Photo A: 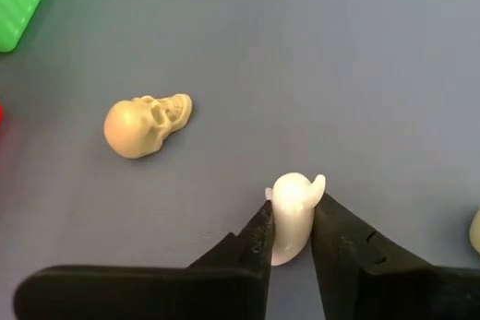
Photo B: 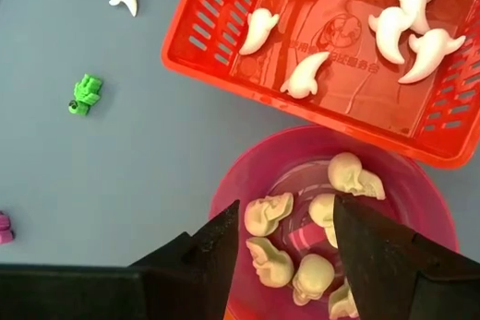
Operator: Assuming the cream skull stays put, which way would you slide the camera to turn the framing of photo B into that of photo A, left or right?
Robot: Right.
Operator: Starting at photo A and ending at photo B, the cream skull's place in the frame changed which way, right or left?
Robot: Right.
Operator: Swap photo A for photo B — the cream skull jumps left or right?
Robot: Right.
